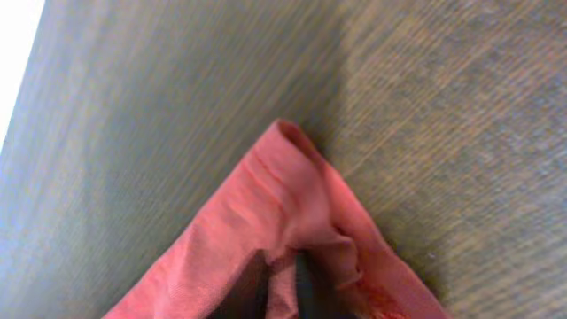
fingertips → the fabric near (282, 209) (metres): 0.018
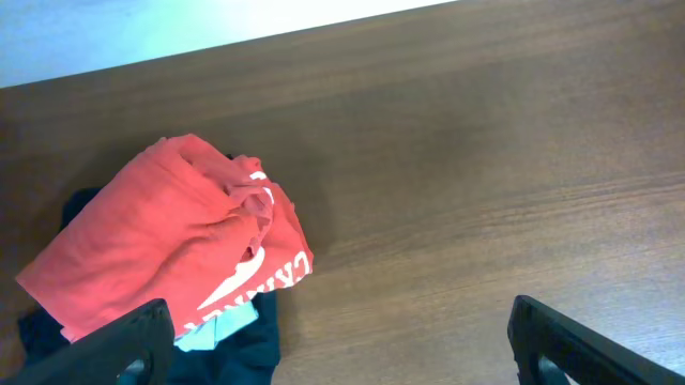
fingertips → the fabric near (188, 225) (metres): 0.320
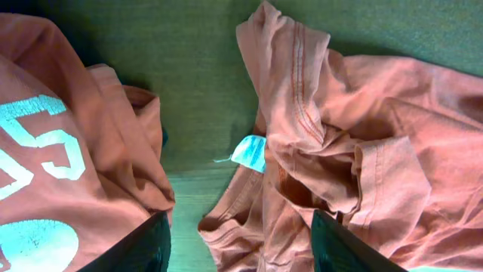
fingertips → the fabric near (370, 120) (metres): 0.166
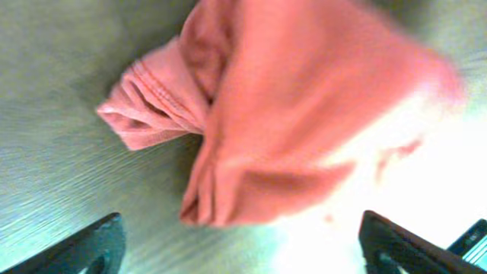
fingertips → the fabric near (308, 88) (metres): 0.106
